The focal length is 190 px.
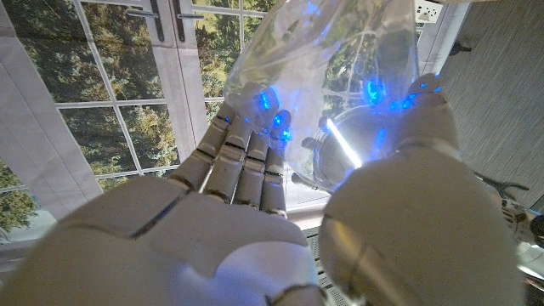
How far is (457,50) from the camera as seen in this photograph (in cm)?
137.5

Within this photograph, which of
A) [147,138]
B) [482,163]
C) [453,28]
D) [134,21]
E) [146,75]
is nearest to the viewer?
[134,21]

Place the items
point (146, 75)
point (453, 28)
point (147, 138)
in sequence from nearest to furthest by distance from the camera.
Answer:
point (146, 75) < point (147, 138) < point (453, 28)

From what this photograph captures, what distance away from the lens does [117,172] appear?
1.849 feet

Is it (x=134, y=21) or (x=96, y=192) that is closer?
(x=134, y=21)

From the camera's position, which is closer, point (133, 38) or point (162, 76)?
point (133, 38)

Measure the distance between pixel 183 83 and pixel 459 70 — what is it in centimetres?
187.7

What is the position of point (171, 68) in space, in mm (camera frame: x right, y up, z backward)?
(-261, 212, -478)

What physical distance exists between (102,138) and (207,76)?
317mm

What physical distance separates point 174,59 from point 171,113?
13.2 centimetres

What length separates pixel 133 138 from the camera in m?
0.532

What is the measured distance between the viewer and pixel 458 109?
144.2 cm

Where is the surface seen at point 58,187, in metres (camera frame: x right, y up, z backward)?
(-0.606, -0.072, -0.532)

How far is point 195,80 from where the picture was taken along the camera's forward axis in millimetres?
509

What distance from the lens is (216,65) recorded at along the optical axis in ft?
1.665

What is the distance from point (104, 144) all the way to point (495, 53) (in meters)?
2.089

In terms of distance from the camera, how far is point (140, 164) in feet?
1.876

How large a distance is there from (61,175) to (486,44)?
2226 millimetres

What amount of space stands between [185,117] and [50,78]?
0.273 metres

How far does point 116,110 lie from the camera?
19.15 inches

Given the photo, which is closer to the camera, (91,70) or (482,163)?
(91,70)

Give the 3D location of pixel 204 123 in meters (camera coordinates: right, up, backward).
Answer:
(-0.213, 0.100, -0.572)

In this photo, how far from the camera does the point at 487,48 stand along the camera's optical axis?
125.0 cm
